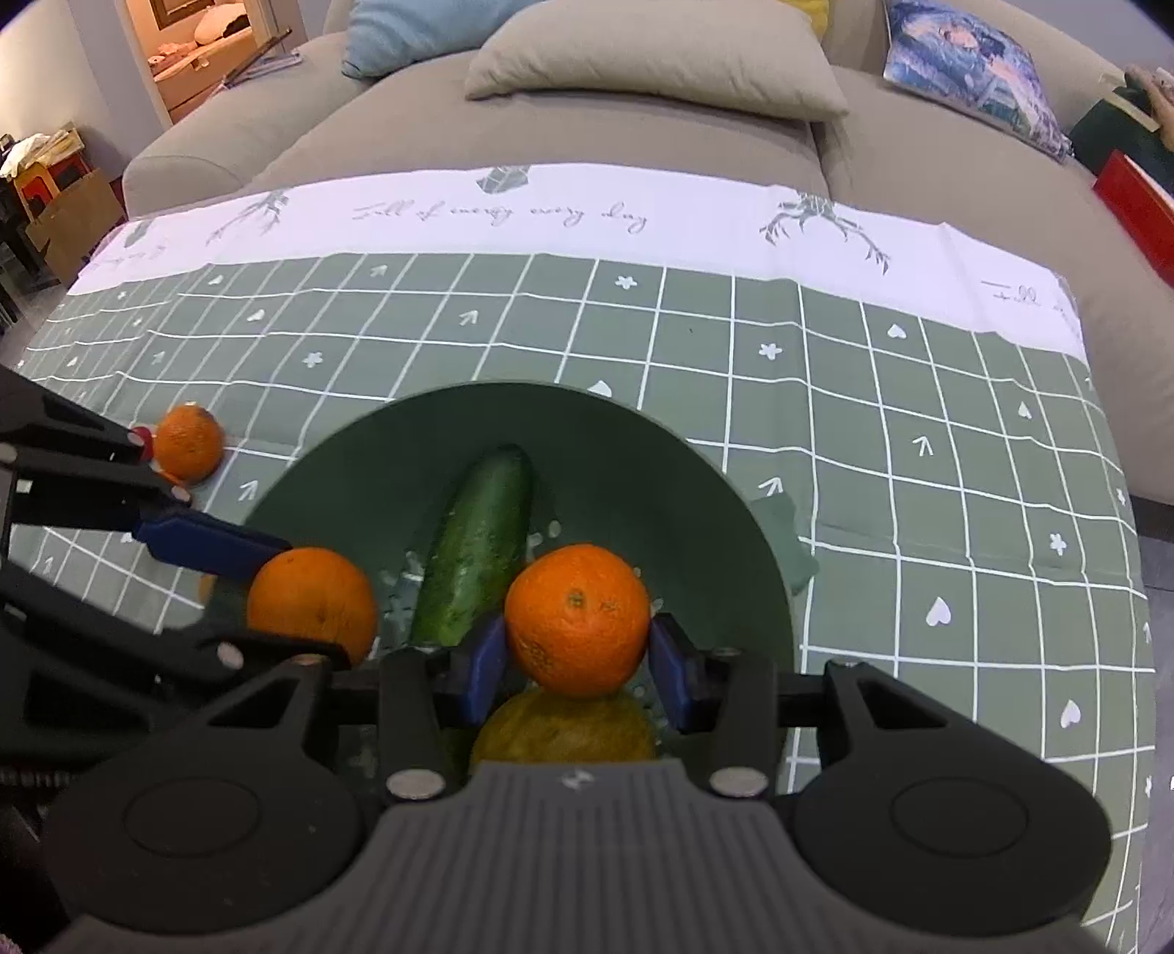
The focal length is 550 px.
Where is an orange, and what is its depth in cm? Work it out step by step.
Location: (577, 607)
Opposite edges: (564, 547), (594, 697)
Size in the image = √((594 − 564)² + (697 − 547)²) = 153 px
True size ≈ 4.1 cm
Depth = focal length × true size / size in the image = 550 × 4.1 / 153 = 14.7 cm
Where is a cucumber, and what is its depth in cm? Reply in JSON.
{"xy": [478, 548], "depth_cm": 19.1}
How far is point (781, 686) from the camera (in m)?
0.089
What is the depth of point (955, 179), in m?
0.429
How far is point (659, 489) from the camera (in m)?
0.193
